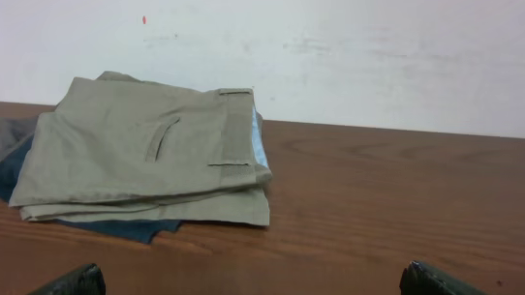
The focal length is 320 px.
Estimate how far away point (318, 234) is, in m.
0.354
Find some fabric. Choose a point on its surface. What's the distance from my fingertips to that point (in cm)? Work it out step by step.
Where the fingertips would meet: pixel (250, 278), depth ≈ 9.5 cm
Fabric: pixel (145, 153), depth ≈ 34.6 cm
Ahead = object depth - fingertip depth = 34.6 - 9.5 = 25.1 cm
Right of the fingertips ≈ -11.8 cm
Down from the fingertips ≈ -5.0 cm
Distance = √(ahead² + right² + down²) = √(25.1² + (-11.8)² + (-5.0)²) = 28.2 cm
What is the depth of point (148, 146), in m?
0.354
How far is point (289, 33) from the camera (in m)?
0.538
